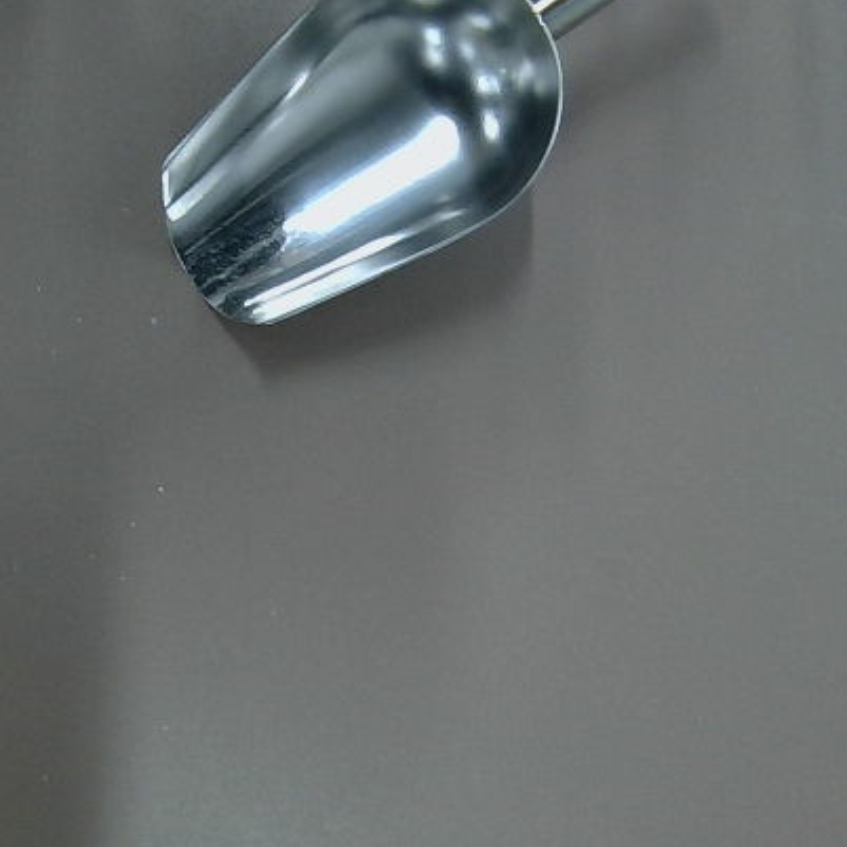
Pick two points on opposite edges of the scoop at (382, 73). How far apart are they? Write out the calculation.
True size: about 9.6 cm
Opposite edges: (316, 3), (506, 205)
Apparent size = sqrt((506 - 316)^2 + (205 - 3)^2) = 277 px
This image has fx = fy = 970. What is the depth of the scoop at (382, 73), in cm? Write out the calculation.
Depth = focal length * true size / apparent size = 970 * 9.6 / 277 = 33.6 cm
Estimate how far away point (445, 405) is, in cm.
36.7
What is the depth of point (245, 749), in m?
0.358
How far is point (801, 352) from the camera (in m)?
0.374
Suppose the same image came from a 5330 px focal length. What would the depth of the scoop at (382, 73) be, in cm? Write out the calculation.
Depth = focal length * true size / apparent size = 5330 * 9.6 / 277 = 184.7 cm
